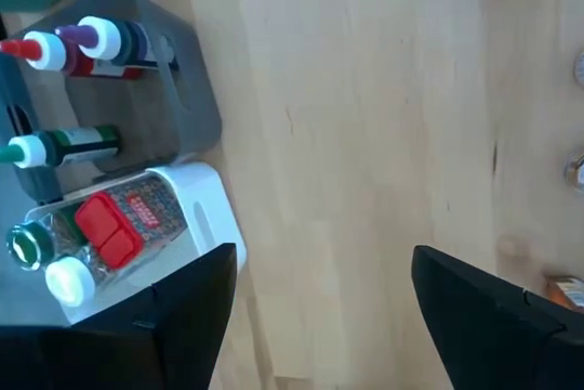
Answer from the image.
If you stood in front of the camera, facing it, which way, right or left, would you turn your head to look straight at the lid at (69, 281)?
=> right
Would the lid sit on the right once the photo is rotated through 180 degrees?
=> yes
